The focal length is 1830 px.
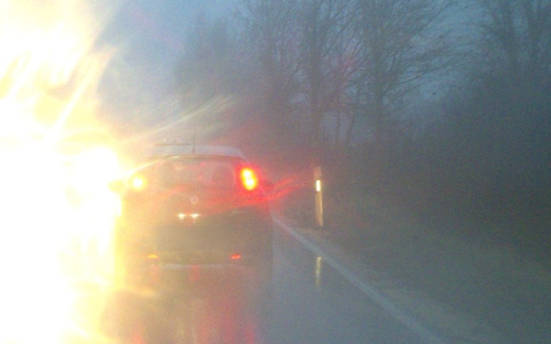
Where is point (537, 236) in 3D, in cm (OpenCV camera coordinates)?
(400, 98, 2805)

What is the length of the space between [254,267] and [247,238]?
0.34 m

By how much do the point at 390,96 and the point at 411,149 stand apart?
1.56 m

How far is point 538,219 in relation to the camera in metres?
28.7

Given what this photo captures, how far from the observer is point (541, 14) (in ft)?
109

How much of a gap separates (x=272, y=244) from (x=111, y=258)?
5.31 ft

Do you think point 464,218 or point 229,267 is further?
point 464,218

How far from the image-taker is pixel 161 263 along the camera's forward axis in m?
18.1

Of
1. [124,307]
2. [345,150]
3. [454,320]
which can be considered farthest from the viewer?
[345,150]

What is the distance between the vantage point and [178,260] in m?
18.1

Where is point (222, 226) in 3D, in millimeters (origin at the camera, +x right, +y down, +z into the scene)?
(-527, 531, 18096)

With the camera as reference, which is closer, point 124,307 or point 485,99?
point 124,307

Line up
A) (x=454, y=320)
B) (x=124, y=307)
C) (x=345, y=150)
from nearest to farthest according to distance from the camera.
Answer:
(x=454, y=320)
(x=124, y=307)
(x=345, y=150)

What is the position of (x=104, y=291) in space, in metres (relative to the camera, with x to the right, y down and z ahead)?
(-1.68, 1.16, 17.87)

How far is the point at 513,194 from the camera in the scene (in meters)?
32.3

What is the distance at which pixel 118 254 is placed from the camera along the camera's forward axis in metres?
18.1

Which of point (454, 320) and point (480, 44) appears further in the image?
point (480, 44)

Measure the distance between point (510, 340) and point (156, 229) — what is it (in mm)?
4849

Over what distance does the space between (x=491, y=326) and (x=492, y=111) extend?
1840 cm

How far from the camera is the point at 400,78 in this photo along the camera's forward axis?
5052 centimetres

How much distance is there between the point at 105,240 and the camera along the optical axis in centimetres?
1793

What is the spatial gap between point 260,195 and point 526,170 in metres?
12.0

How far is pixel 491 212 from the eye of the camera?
32.7 metres
